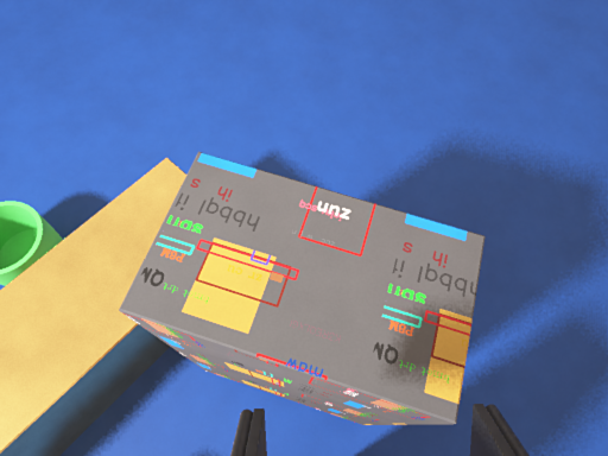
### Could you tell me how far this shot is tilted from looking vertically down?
About 24°

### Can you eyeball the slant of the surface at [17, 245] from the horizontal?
About 0°

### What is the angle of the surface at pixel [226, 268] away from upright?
About 90°

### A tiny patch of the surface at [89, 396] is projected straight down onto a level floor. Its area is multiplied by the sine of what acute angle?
About 0°

